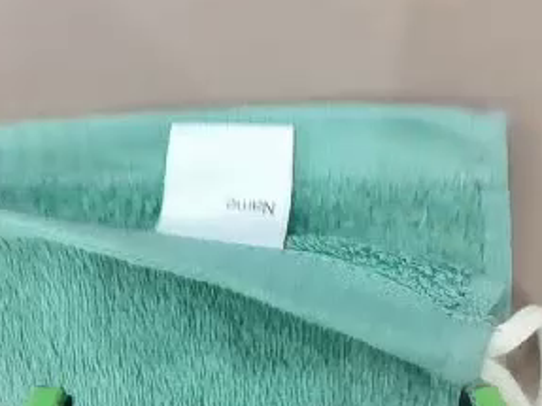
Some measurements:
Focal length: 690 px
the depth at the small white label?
Somewhere near 16.8 cm.
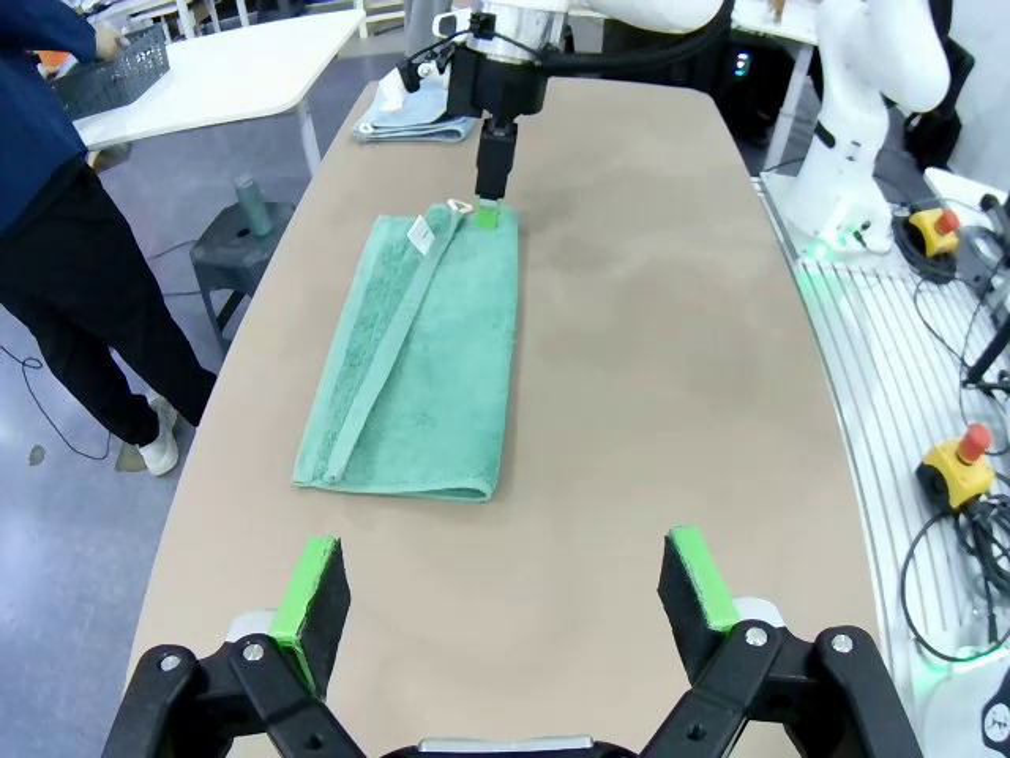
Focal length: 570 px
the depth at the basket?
Somewhere near 93.2 cm.
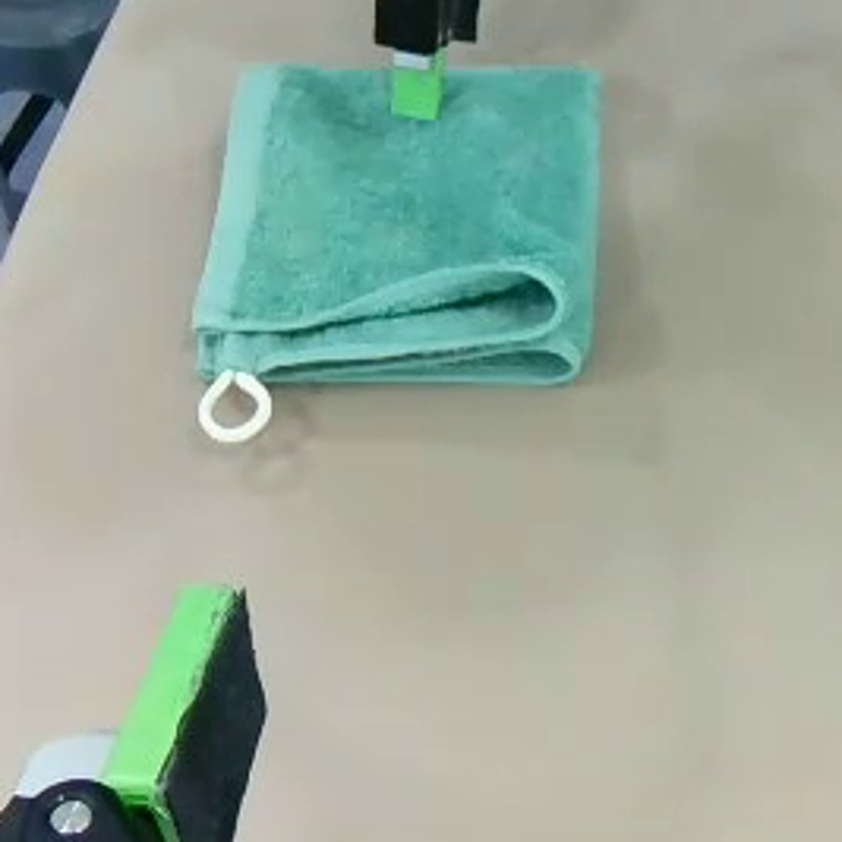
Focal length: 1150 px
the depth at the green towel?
Somewhere near 51.0 cm.
